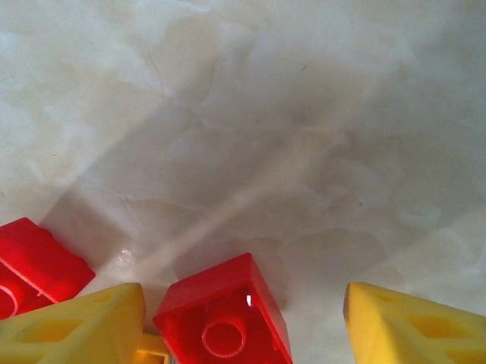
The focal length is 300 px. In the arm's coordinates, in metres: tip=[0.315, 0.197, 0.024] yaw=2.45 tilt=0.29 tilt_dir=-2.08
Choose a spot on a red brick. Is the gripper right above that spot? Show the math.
Red brick: at (224, 314)
Going straight down, the gripper lands at: (245, 297)
Offset right in the image ~ -0.006 m
Offset up in the image ~ -0.002 m
Image right, in the arm's axes = (cos(yaw), sin(yaw)) = (cos(2.45), sin(2.45)) = (-0.770, 0.638)
Image up, in the arm's axes = (-sin(yaw), cos(yaw)) = (-0.638, -0.770)
Move = offset right * image right + offset up * image up = -0.006 * (-0.770, 0.638) + (-0.002) * (-0.638, -0.770) = (0.006, -0.002) m
Target = tip + move = (0.315, 0.197) + (0.006, -0.002) = (0.321, 0.195) m
Distance to move = sqrt(0.006**2 + (-0.002)**2) = 0.006 m
Lined up (within 0.02 m)? 0.006 < 0.02, so yes
